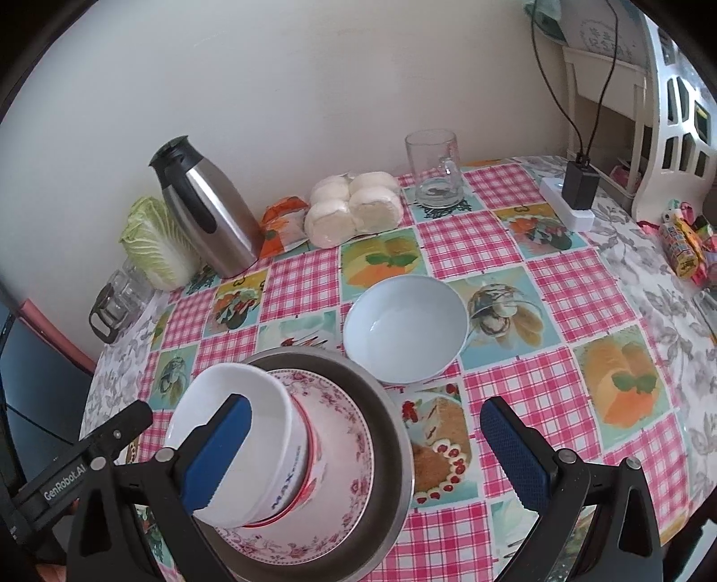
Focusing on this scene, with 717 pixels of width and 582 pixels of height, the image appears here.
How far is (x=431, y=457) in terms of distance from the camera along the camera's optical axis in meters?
0.217

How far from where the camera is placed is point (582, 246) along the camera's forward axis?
28.4 cm

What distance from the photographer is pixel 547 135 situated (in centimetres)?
42.9

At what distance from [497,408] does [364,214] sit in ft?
1.114

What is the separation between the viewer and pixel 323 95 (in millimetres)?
390

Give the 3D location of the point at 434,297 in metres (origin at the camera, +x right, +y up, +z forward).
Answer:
(0.070, 0.018, 0.263)

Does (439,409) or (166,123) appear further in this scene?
(166,123)

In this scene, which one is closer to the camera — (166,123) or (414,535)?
(414,535)

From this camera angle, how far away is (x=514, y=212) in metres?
0.358

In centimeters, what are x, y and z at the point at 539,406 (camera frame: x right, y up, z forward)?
(16.5, -8.6, 21.0)

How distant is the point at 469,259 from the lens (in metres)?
0.327

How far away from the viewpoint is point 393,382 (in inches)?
8.39

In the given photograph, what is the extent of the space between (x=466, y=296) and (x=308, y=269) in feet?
0.757

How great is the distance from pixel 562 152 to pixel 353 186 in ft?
1.795

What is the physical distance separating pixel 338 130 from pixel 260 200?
0.232 metres

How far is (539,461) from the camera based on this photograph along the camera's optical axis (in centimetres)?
6.1

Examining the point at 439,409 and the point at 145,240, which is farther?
the point at 145,240
